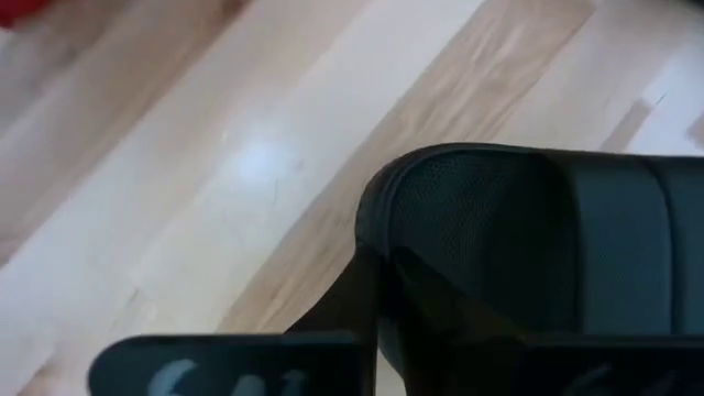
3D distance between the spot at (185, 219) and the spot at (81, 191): 5.4cm
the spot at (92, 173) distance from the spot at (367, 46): 15.5cm
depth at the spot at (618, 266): 13.0cm
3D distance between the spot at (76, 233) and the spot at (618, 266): 23.9cm
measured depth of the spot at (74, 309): 17.0cm
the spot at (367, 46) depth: 18.9cm
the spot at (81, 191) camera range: 17.6cm
